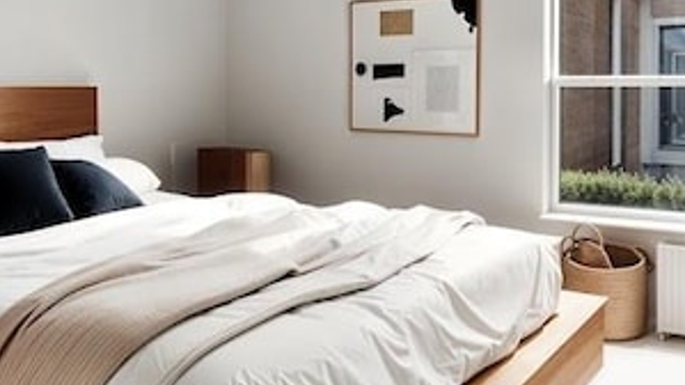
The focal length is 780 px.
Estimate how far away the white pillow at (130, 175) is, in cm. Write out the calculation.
Endpoints: (112, 156), (154, 192)
Actual size: about 28.1 cm
Apparent size = sqrt((154 - 112)^2 + (192 - 156)^2) = 55 px
Distance = focal length * actual size / apparent size = 780 * 28.1 / 55 = 398.5 cm
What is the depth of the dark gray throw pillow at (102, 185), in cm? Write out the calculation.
Endpoints: (51, 159), (142, 205)
Actual size: about 43.7 cm
Apparent size = sqrt((142 - 51)^2 + (205 - 159)^2) = 102 px
Distance = focal length * actual size / apparent size = 780 * 43.7 / 102 = 334.2 cm
